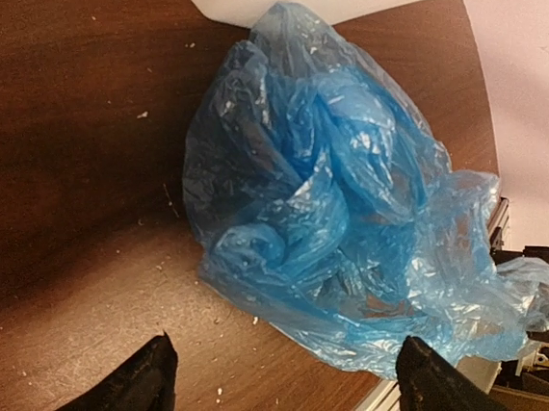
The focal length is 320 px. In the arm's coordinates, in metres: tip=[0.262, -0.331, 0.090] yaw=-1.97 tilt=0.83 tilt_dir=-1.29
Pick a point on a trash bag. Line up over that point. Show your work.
Trash bag: pixel (340, 232)
Where the gripper would land: (184, 298)
Error right in the picture ≈ 0.029 m
Error up in the picture ≈ 0.038 m
Picture right, in the arm's axes = (cos(yaw), sin(yaw)) = (cos(-1.97), sin(-1.97)) = (-0.389, -0.921)
Picture up, in the arm's axes = (-sin(yaw), cos(yaw)) = (0.921, -0.389)
Move = error right × picture right + error up × picture up = 0.029 × (-0.389, -0.921) + 0.038 × (0.921, -0.389) = (0.024, -0.041) m
New position = tip + move = (0.262, -0.331) + (0.024, -0.041) = (0.286, -0.372) m
Length of the move = √(0.024² + (-0.041)²) = 0.048 m
Lined up to begin with (within 0.02 m)? 0.048 ≥ 0.02, so no
